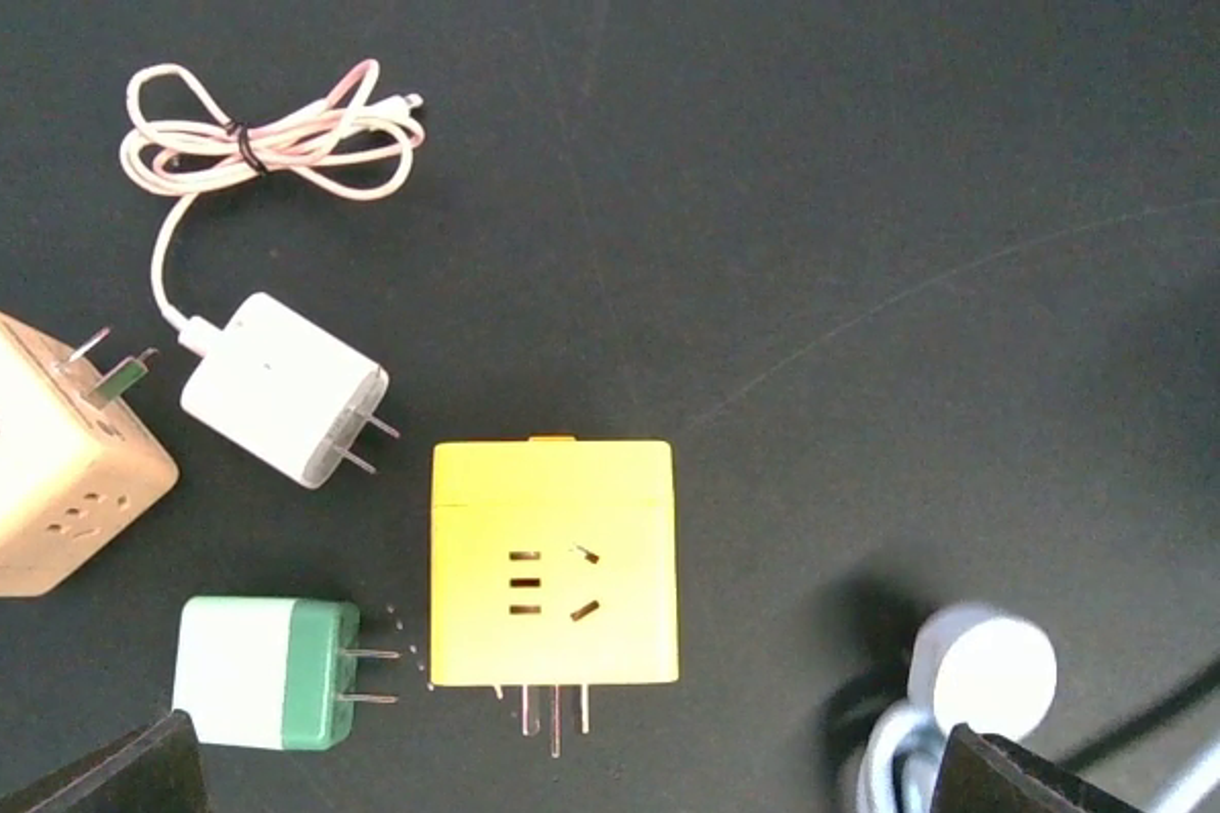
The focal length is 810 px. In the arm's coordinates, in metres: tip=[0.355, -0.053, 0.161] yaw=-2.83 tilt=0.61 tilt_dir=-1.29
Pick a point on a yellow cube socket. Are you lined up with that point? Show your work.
Yellow cube socket: at (550, 530)
Where the gripper would land, going straight down: (567, 683)
Error right in the picture ≈ -0.004 m
Error up in the picture ≈ 0.040 m
Picture right, in the arm's axes = (cos(yaw), sin(yaw)) = (cos(-2.83), sin(-2.83)) = (-0.952, -0.307)
Picture up, in the arm's axes = (-sin(yaw), cos(yaw)) = (0.307, -0.952)
Move = error right × picture right + error up × picture up = -0.004 × (-0.952, -0.307) + 0.040 × (0.307, -0.952) = (0.016, -0.037) m
Target = tip + move = (0.355, -0.053) + (0.016, -0.037) = (0.371, -0.090) m
Distance to move = √(0.016² + (-0.037)²) = 0.040 m
Lined up (within 0.02 m)? 0.040 ≥ 0.02, so no
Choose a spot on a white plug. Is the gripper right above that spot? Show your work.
White plug: at (276, 387)
Where the gripper would land, going straight down: (567, 683)
Error right in the picture ≈ -0.083 m
Error up in the picture ≈ 0.085 m
Picture right, in the arm's axes = (cos(yaw), sin(yaw)) = (cos(-2.83), sin(-2.83)) = (-0.952, -0.307)
Picture up, in the arm's axes = (-sin(yaw), cos(yaw)) = (0.307, -0.952)
Move = error right × picture right + error up × picture up = -0.083 × (-0.952, -0.307) + 0.085 × (0.307, -0.952) = (0.105, -0.055) m
Target = tip + move = (0.355, -0.053) + (0.105, -0.055) = (0.460, -0.108) m
Distance to move = √(0.105² + (-0.055)²) = 0.119 m
Lined up (within 0.02 m)? 0.119 ≥ 0.02, so no
